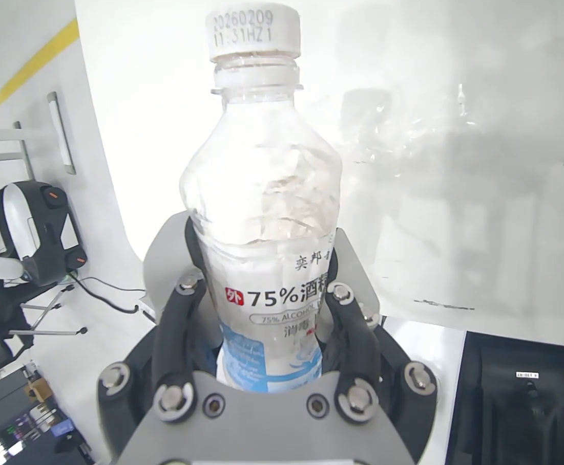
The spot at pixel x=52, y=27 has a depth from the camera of 1.091 meters.
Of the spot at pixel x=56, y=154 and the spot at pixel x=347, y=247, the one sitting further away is the spot at pixel x=56, y=154.
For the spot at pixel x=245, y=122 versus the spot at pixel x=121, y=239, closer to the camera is the spot at pixel x=245, y=122.
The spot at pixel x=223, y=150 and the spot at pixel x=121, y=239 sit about 1.600 meters from each other.
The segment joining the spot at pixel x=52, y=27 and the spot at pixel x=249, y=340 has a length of 1.906 meters.
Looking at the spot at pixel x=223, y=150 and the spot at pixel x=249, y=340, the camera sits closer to the spot at pixel x=223, y=150.
